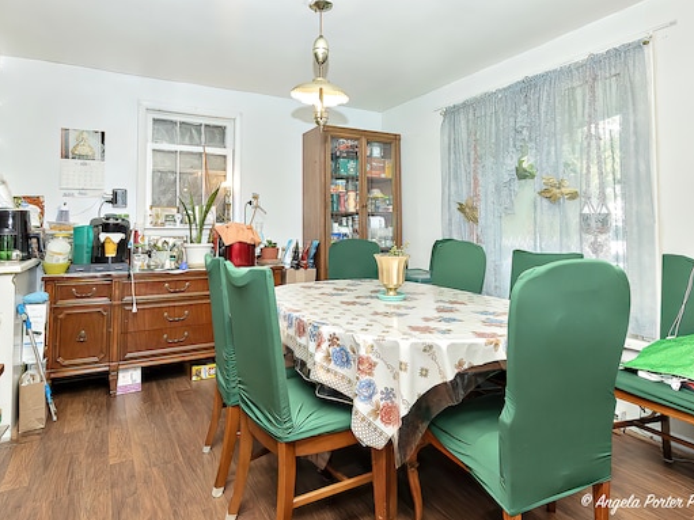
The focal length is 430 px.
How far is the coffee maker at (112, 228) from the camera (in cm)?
314.6
